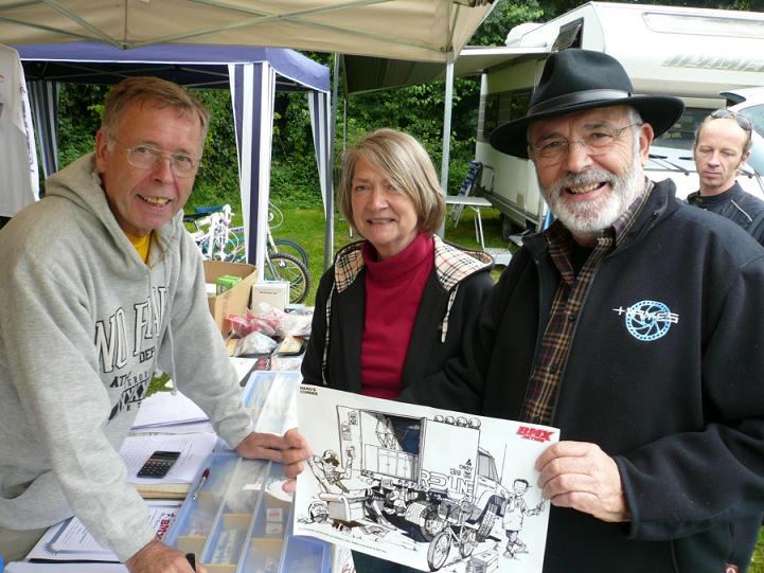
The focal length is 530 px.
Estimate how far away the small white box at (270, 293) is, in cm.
413.3
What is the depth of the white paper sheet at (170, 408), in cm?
236.9
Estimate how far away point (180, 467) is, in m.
2.045
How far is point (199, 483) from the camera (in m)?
1.806
